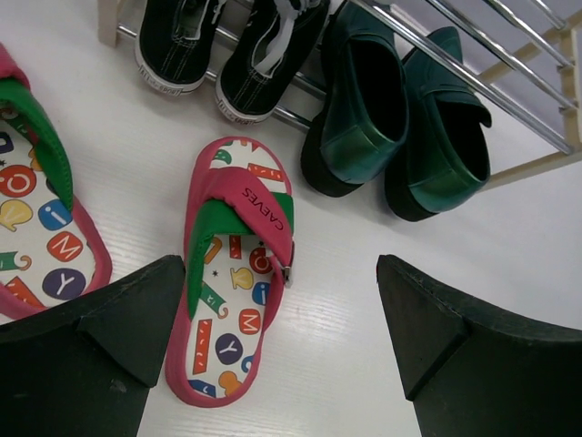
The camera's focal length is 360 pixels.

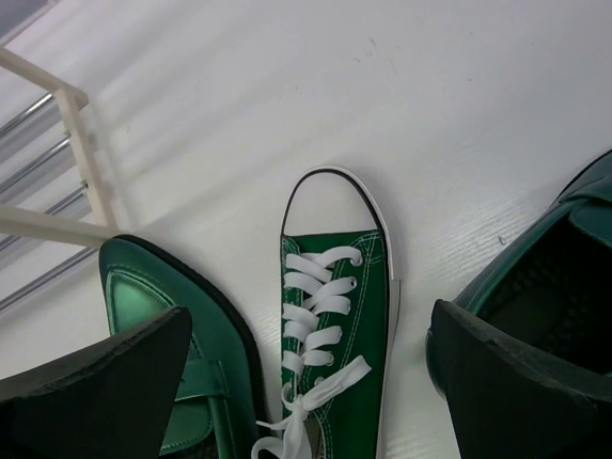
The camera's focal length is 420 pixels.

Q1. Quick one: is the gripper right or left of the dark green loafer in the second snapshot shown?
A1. right

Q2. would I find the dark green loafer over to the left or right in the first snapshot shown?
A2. right

